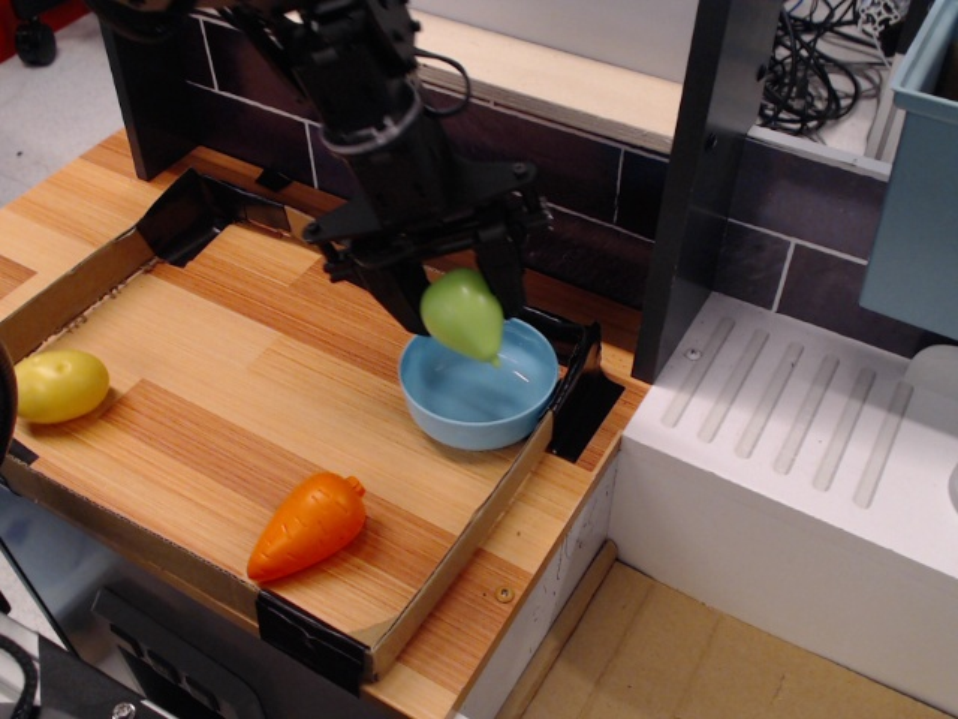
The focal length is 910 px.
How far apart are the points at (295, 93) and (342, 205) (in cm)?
6.7
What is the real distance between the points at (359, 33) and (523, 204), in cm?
9.6
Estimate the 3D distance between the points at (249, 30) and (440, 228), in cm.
11.7
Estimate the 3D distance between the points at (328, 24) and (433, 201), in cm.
7.6
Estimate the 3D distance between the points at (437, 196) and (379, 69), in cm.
5.9
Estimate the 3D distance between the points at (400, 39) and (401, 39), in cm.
0.2
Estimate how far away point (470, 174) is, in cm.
37.5
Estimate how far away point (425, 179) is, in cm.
35.3
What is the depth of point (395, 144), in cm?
33.3
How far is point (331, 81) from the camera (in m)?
0.32
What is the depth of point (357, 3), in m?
0.33
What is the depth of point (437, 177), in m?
0.37
